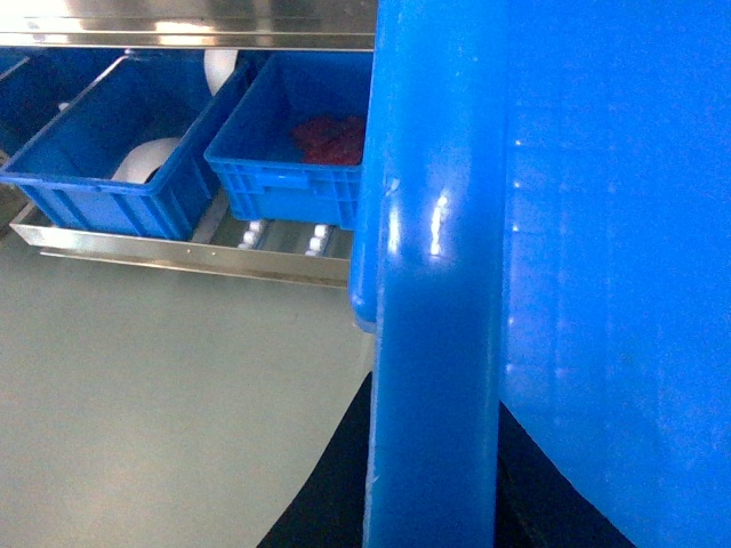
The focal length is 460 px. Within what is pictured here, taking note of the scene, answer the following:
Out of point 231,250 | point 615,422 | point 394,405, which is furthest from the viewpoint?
point 231,250

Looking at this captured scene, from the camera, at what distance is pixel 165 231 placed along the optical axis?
0.887 meters

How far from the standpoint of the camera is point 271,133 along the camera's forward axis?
104.9cm

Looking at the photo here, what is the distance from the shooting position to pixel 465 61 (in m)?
0.067

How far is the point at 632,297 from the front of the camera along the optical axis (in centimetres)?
21.6

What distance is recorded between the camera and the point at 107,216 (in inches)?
35.05

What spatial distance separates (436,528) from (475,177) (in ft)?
0.157

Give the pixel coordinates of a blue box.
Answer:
[287,160]

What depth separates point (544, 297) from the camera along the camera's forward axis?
210mm

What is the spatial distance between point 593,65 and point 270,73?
0.927 m

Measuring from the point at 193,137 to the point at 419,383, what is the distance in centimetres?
95.3

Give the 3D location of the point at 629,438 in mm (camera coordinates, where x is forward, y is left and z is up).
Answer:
(197, -109, -66)

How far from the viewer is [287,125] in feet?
3.636

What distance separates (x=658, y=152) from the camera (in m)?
0.225

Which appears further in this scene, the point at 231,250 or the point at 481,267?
the point at 231,250

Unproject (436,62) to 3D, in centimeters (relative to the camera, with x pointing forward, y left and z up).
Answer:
(6.8, -0.9, 3.3)

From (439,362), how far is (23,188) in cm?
110.1

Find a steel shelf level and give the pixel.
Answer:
(195,23)
